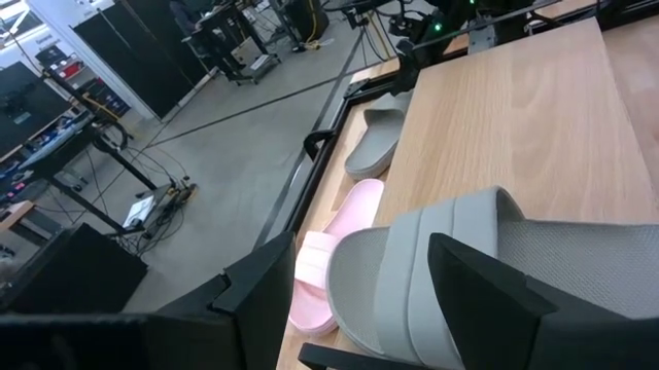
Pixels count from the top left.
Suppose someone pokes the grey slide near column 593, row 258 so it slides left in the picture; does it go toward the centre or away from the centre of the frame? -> toward the centre
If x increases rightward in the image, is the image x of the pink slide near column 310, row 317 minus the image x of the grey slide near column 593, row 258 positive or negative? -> negative
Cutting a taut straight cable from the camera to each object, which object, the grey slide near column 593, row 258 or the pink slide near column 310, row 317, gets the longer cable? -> the pink slide
